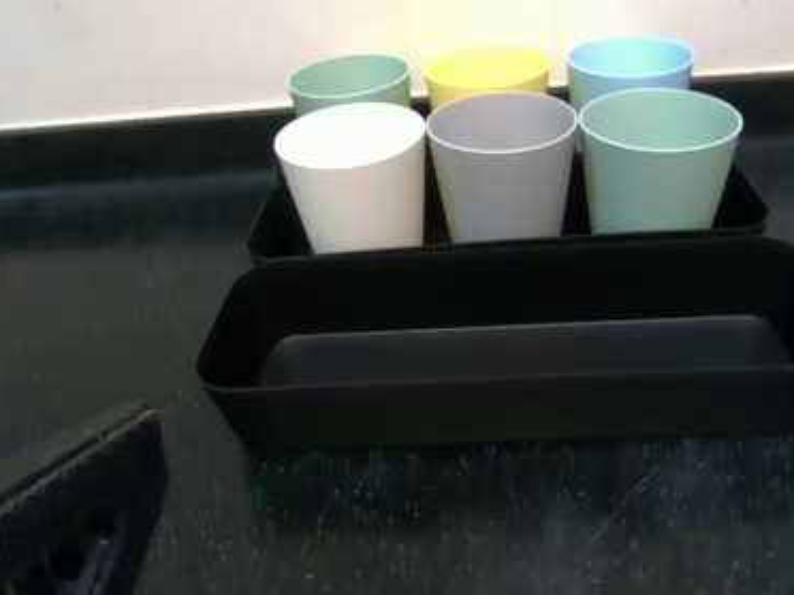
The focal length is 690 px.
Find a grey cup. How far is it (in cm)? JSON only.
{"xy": [487, 120], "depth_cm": 37.7}
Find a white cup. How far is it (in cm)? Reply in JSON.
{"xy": [346, 195], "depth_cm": 32.9}
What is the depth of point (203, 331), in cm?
36.5
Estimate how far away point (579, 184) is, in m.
0.37
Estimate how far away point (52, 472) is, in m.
0.09
